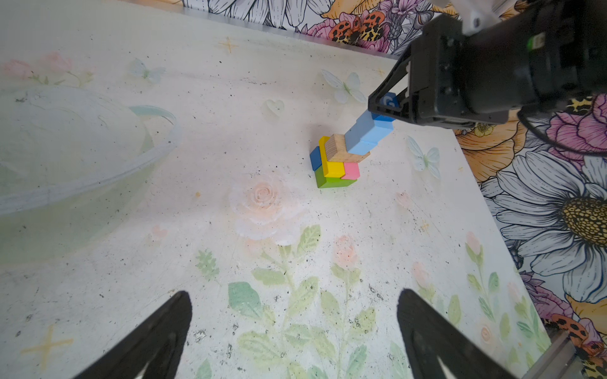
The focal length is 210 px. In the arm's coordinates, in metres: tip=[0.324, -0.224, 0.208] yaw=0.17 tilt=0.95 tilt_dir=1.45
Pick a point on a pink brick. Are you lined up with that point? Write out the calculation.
Pink brick: pixel (352, 174)
Going straight down, the gripper lands at: (234, 293)
Error right in the image ≈ 0.159 m
Error up in the image ≈ 0.156 m
Image right, in the arm's axes = (cos(yaw), sin(yaw)) = (cos(0.17), sin(0.17)) = (0.986, 0.169)
Image up, in the arm's axes = (-sin(yaw), cos(yaw)) = (-0.169, 0.986)
Move = error right * image right + error up * image up = 0.159 * (0.986, 0.169) + 0.156 * (-0.169, 0.986) = (0.130, 0.181) m
Goal = tip + move = (0.324, -0.224) + (0.130, 0.181) = (0.454, -0.043) m
Length of the move = sqrt(0.130^2 + 0.181^2) = 0.223 m
Lined up (within 0.02 m)? 0.223 >= 0.02, so no
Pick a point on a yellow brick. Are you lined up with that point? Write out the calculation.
Yellow brick: pixel (334, 170)
Going straight down, the gripper lands at: (234, 293)
Error right in the image ≈ 0.123 m
Error up in the image ≈ 0.156 m
Image right, in the arm's axes = (cos(yaw), sin(yaw)) = (cos(0.17), sin(0.17)) = (0.986, 0.169)
Image up, in the arm's axes = (-sin(yaw), cos(yaw)) = (-0.169, 0.986)
Move = error right * image right + error up * image up = 0.123 * (0.986, 0.169) + 0.156 * (-0.169, 0.986) = (0.095, 0.175) m
Goal = tip + move = (0.324, -0.224) + (0.095, 0.175) = (0.419, -0.049) m
Length of the move = sqrt(0.095^2 + 0.175^2) = 0.199 m
Lined up (within 0.02 m)? 0.199 >= 0.02, so no
